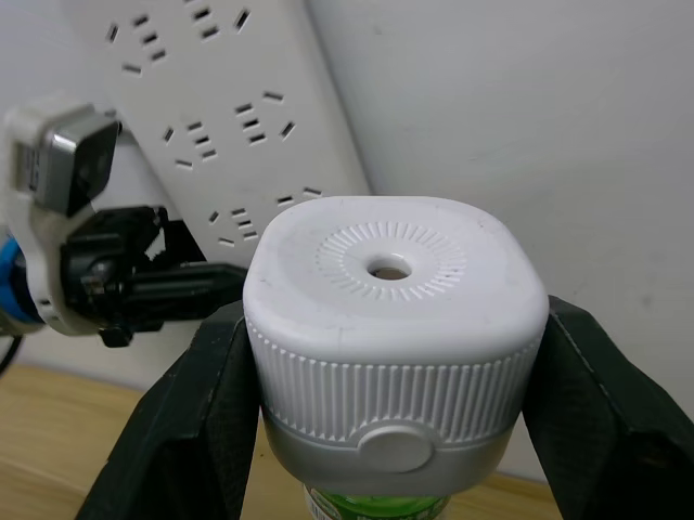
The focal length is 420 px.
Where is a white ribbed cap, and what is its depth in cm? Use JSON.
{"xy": [394, 379], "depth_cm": 6.5}
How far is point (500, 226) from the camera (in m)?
0.097
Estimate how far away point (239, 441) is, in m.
0.071
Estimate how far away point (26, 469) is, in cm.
42.6
